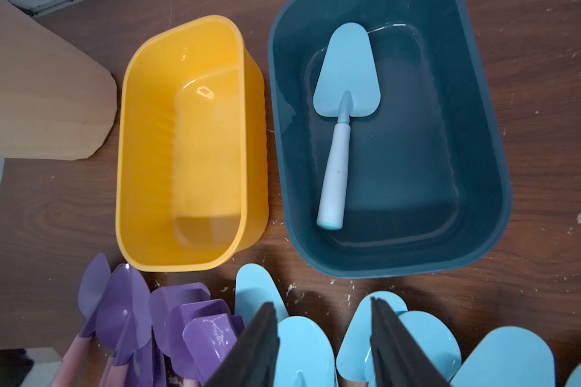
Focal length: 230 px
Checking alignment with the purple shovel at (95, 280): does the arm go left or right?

That's left.

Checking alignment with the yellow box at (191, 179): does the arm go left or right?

That's left.

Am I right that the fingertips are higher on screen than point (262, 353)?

Yes.

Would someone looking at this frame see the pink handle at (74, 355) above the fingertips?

No.

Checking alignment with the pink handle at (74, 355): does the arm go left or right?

That's left.

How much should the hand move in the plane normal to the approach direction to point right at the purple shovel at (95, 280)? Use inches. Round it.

Shift 12 inches left and 7 inches down.

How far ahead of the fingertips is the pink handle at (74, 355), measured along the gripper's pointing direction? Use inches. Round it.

5 inches more.

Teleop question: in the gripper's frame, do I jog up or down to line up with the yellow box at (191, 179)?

It's down.

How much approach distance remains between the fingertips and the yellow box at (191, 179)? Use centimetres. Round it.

Still 23 centimetres.

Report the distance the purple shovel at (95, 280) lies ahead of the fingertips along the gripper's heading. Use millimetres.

Around 173 millimetres forward.

